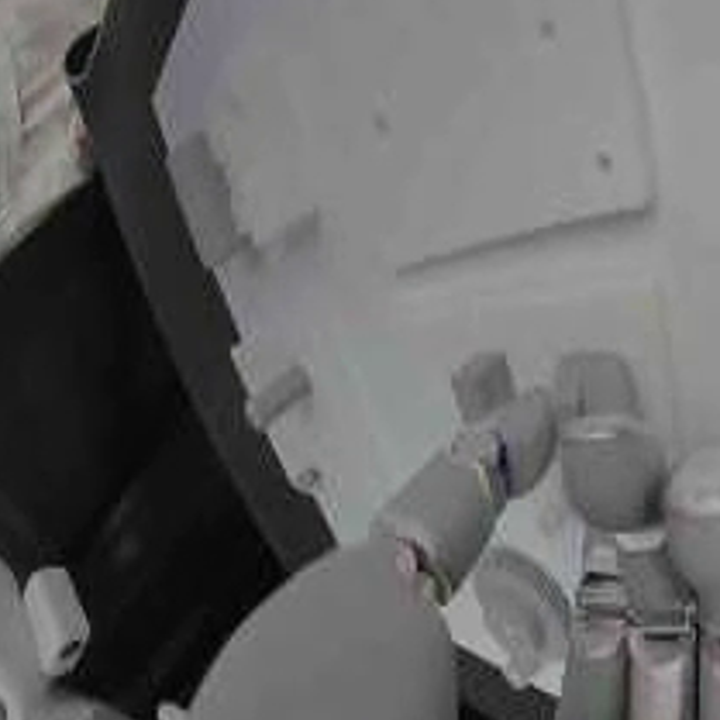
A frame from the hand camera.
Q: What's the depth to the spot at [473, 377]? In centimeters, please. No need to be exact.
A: It's roughly 15 centimeters from the lens.
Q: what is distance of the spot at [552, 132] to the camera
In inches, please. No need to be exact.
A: Somewhere near 4 inches.
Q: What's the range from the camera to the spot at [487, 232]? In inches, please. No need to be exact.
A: Approximately 6 inches.
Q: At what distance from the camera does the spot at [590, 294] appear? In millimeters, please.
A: The depth is 118 millimeters.
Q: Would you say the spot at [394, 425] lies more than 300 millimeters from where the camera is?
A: No.
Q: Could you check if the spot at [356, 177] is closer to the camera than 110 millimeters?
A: No.
